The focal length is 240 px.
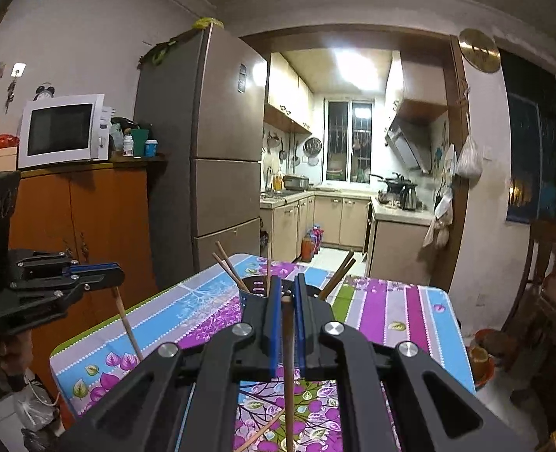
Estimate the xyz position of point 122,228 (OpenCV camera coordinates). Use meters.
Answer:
(-0.690, 0.011, 0.895)

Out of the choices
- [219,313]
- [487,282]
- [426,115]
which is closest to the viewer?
[219,313]

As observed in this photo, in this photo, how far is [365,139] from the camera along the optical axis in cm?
333.8

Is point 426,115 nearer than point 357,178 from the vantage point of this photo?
Yes

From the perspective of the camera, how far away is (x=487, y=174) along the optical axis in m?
1.026

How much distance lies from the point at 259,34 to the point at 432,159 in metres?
1.867

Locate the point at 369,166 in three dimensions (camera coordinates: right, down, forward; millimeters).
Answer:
(1399, -908, 3388)

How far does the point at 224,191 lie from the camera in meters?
1.158

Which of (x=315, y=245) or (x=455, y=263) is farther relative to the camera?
(x=315, y=245)

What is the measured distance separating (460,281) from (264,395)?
1.525m

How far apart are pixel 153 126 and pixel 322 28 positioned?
50.53 inches

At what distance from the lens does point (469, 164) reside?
102.3 cm

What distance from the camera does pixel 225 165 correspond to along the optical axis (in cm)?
113.9

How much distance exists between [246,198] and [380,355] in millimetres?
1319

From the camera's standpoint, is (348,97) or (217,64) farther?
(348,97)

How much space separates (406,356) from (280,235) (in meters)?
2.097

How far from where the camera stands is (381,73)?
2.211 meters

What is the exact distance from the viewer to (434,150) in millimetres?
1750

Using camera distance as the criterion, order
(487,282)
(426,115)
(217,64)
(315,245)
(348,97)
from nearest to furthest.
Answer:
(217,64), (487,282), (426,115), (315,245), (348,97)

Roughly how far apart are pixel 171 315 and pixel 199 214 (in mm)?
591

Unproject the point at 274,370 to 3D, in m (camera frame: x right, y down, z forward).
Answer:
(-0.002, 0.045, 0.065)

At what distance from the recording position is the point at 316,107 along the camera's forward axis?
3.380 metres

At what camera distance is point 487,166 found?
3.339ft
